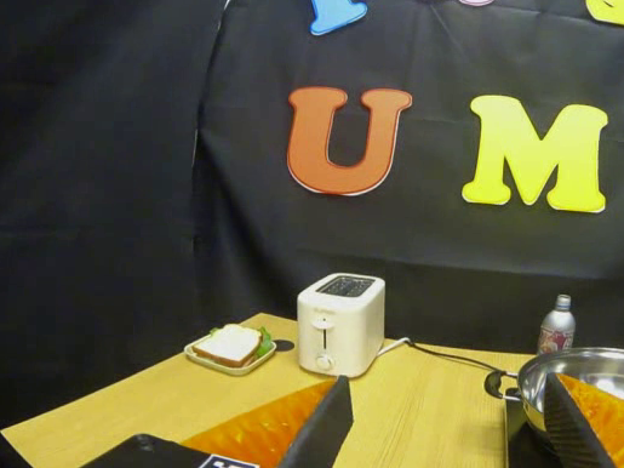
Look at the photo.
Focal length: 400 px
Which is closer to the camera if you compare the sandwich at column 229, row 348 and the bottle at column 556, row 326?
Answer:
the bottle
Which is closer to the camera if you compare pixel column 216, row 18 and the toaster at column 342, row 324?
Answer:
the toaster at column 342, row 324
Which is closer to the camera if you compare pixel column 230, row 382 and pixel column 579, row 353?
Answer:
pixel column 579, row 353
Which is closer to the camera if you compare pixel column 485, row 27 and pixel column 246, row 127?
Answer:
pixel column 485, row 27
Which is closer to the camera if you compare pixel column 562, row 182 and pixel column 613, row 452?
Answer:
pixel column 613, row 452
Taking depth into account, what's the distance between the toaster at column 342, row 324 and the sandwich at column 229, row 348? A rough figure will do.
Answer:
around 212 mm
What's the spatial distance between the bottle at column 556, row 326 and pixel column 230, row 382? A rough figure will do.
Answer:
around 542 mm
